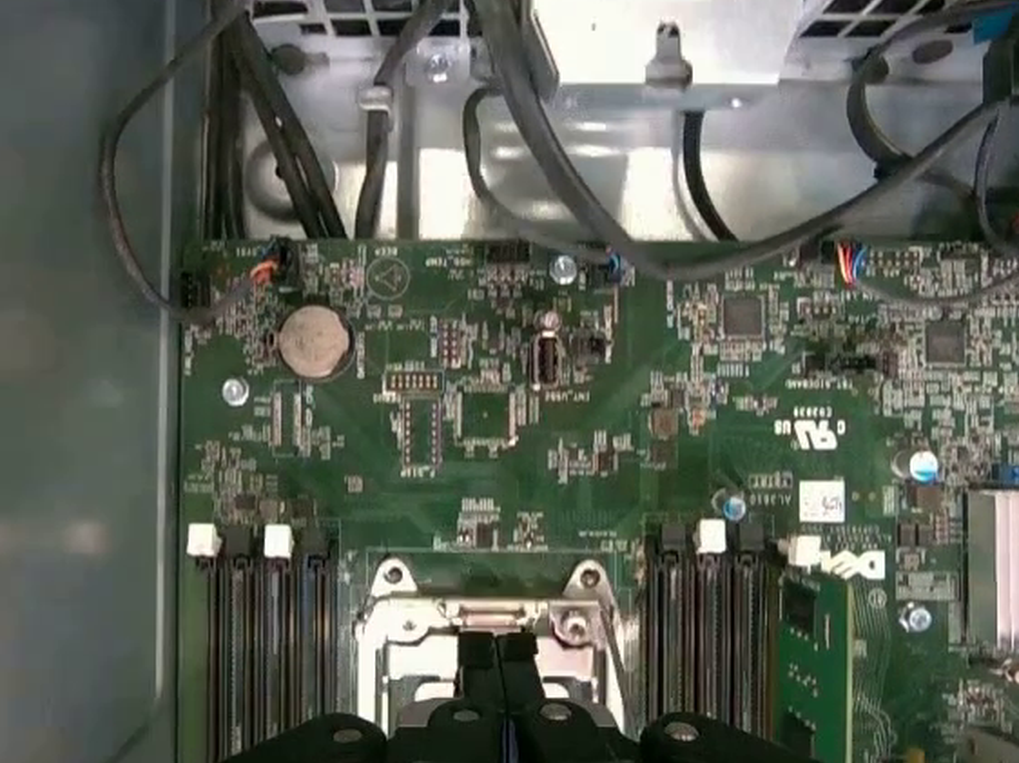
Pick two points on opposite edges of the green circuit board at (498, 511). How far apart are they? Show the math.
Actual span: about 22.5 cm
Edge pixels: (182, 500), (965, 529)
Span in the image = sqrt((965 - 182)^2 + (529 - 500)^2) = 784 px
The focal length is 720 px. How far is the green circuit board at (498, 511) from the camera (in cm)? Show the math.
Distance = focal length * actual span / span in the image = 720 * 22.5 / 784 = 20.7 cm
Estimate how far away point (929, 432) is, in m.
0.20
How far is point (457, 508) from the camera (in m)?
0.21
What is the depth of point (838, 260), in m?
0.19
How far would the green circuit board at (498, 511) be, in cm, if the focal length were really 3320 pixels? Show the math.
Distance = focal length * actual span / span in the image = 3320 * 22.5 / 784 = 95.3 cm
